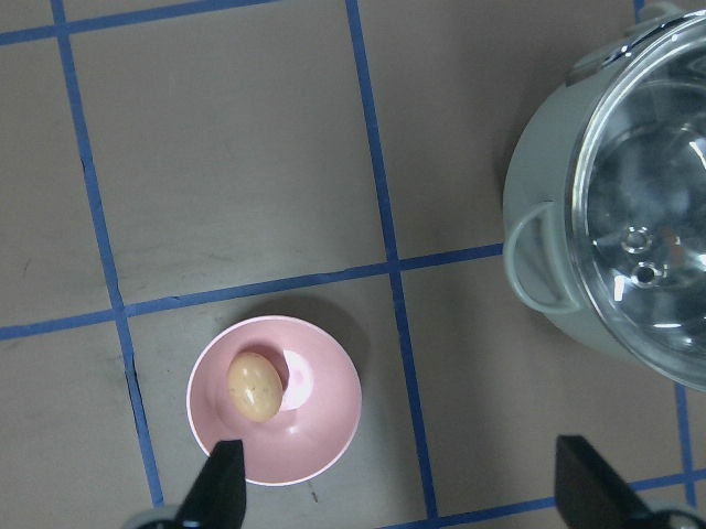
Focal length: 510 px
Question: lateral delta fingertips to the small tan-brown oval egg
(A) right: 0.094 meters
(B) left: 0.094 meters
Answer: (B) left: 0.094 meters

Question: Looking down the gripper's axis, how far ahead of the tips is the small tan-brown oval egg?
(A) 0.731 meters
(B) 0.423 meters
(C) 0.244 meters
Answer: (C) 0.244 meters

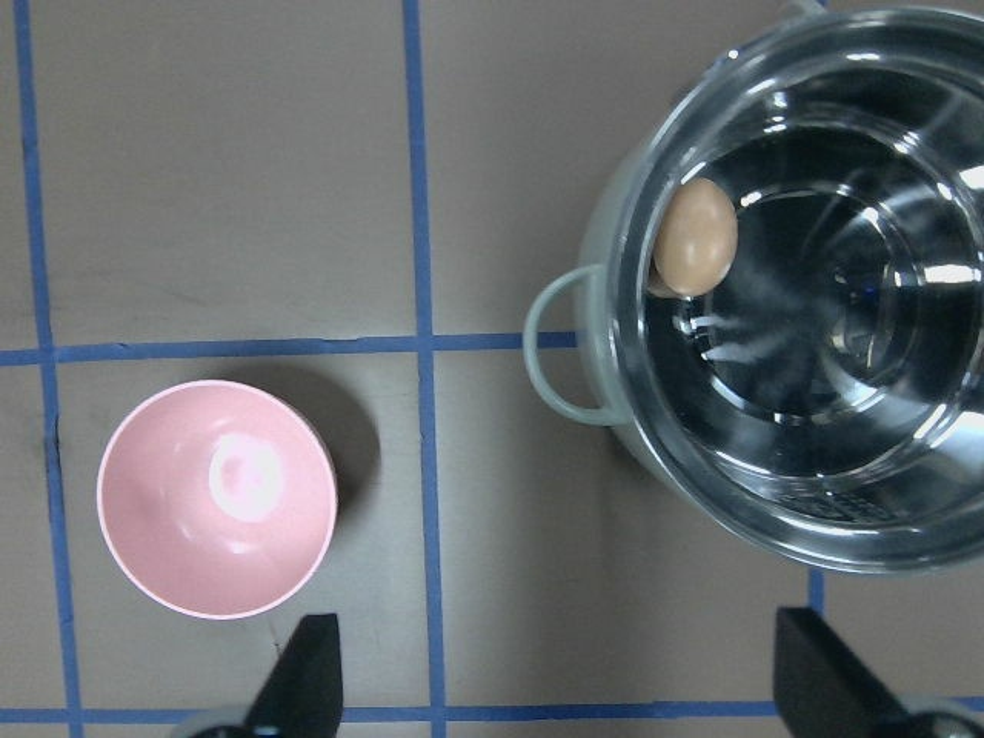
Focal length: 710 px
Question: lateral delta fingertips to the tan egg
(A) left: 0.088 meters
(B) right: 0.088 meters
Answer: (B) right: 0.088 meters

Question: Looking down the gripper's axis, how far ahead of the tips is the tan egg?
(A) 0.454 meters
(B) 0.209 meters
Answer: (B) 0.209 meters

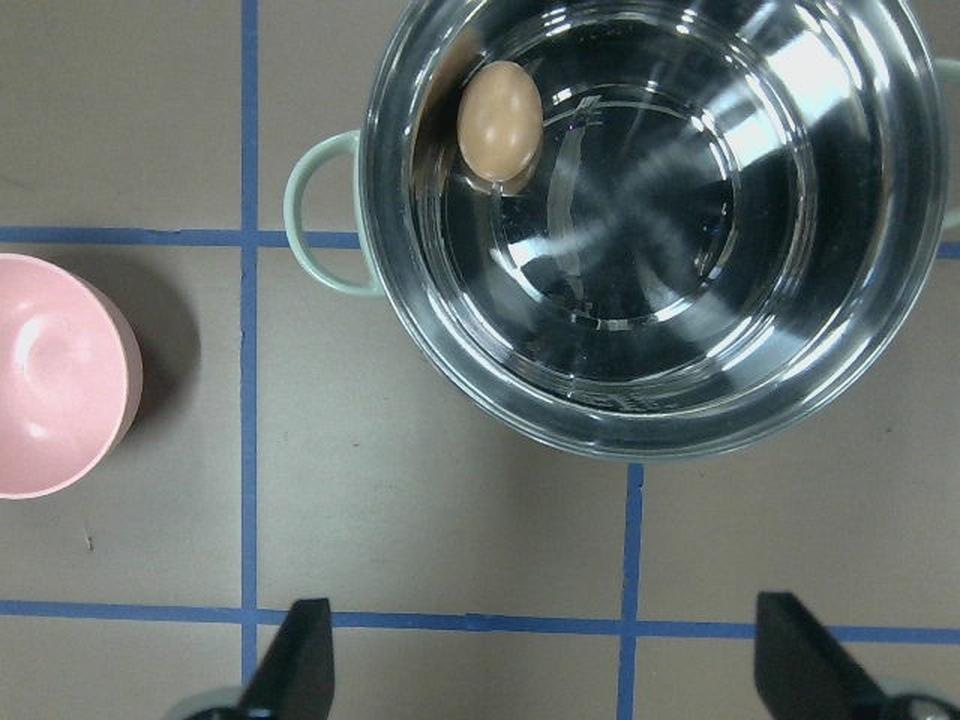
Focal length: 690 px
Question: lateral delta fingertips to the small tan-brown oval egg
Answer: left: 0.004 meters

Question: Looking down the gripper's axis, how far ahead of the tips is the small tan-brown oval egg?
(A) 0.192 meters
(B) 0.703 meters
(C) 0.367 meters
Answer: (A) 0.192 meters

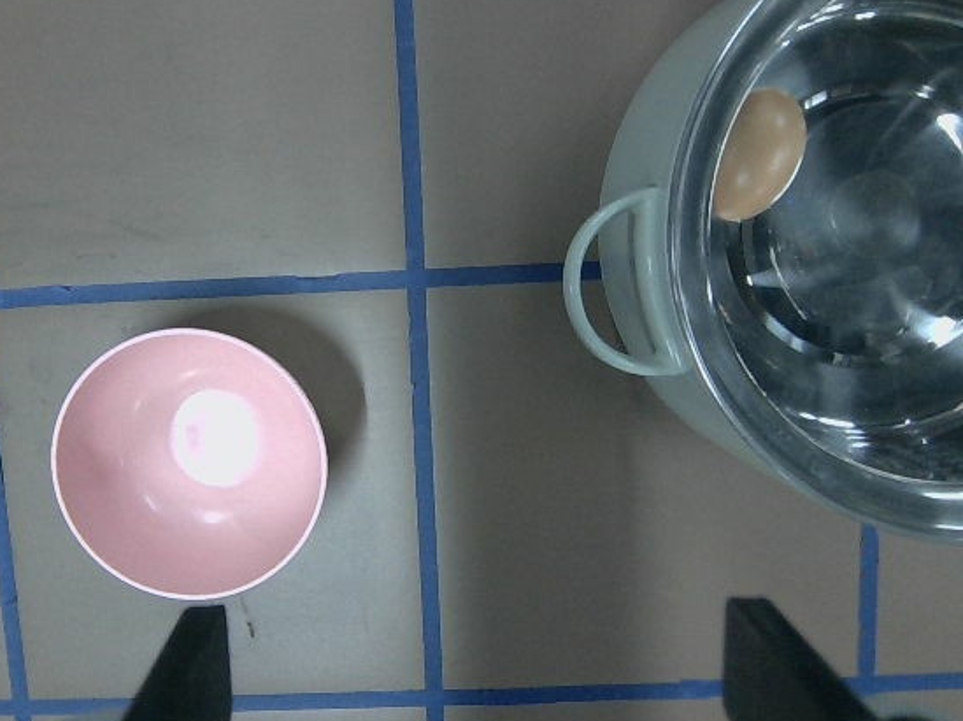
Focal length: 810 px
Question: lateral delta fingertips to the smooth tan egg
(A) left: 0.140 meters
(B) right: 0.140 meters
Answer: (B) right: 0.140 meters

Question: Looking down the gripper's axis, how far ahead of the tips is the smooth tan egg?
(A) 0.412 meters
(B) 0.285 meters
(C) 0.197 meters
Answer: (C) 0.197 meters

